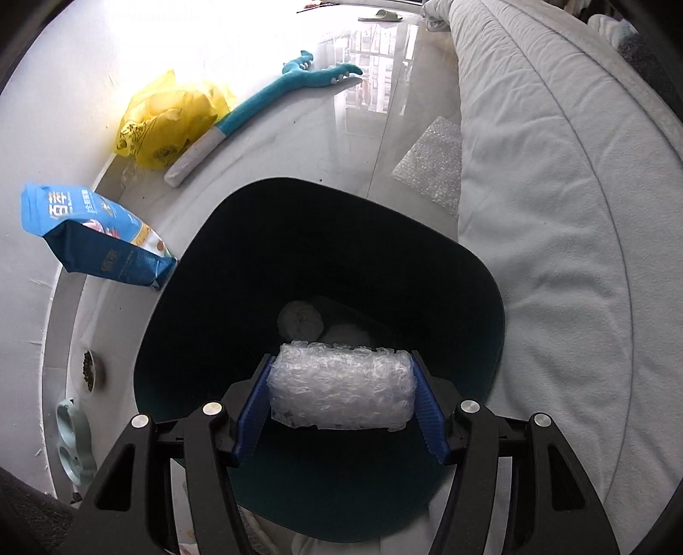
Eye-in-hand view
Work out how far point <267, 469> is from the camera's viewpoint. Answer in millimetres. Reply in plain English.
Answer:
Point <267, 469> sits 177 mm from the camera.
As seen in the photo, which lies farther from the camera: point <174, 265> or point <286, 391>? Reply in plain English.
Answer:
Measured from the camera, the farther of point <174, 265> and point <286, 391> is point <174, 265>.
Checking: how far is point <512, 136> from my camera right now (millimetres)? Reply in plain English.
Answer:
The camera sees point <512, 136> at a depth of 155 mm.
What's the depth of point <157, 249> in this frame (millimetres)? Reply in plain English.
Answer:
The depth of point <157, 249> is 425 mm.
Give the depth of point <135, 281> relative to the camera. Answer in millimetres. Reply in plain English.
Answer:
Along the camera's viewing axis, point <135, 281> is 385 mm out.
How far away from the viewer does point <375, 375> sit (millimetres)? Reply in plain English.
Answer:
The z-distance from the camera to point <375, 375> is 95 mm.
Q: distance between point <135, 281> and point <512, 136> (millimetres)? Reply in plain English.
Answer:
The real-world distance between point <135, 281> and point <512, 136> is approximately 589 mm.
